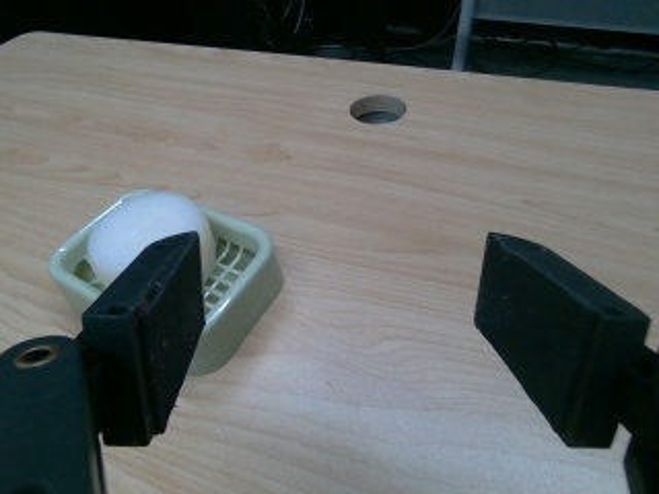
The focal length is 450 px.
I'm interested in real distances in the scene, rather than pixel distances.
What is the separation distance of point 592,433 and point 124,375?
3.01 inches

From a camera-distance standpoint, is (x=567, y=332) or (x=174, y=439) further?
(x=174, y=439)

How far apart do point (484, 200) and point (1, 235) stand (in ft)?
1.15

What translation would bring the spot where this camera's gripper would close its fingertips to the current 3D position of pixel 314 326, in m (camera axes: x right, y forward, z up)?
(-0.011, 0.136, -0.036)

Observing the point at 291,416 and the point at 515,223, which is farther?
the point at 515,223

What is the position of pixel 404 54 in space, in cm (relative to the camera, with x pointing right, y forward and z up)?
(31.1, 188.4, 80.4)

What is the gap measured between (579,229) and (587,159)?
3.00 inches

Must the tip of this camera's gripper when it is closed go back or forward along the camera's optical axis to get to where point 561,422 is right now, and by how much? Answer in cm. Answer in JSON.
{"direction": "back", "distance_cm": 3.4}

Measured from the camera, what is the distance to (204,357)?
221 millimetres

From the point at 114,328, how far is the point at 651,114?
0.44m

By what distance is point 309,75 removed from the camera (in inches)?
17.83

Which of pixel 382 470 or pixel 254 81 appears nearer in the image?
pixel 382 470

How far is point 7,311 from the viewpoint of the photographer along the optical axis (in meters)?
0.27

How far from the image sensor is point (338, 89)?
1.408ft

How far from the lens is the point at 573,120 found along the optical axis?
0.37m

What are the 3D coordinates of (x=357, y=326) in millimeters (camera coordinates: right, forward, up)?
(15, 247, -44)

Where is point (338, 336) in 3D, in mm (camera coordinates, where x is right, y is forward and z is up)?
(5, 243, -49)

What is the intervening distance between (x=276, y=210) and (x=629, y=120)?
288 mm

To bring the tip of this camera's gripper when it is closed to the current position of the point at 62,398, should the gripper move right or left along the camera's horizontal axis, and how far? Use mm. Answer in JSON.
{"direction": "left", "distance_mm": 37}

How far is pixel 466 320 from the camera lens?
0.25 meters

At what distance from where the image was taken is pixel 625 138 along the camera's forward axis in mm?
350

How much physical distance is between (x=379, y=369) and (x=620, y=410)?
0.16m

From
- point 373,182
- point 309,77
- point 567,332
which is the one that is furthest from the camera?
point 309,77

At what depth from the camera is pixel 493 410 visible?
0.699 feet

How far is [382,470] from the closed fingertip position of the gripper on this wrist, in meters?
0.12

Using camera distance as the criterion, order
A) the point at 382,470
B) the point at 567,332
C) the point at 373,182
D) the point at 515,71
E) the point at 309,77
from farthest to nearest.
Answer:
the point at 515,71 → the point at 309,77 → the point at 373,182 → the point at 382,470 → the point at 567,332

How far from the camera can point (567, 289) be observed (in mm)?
78
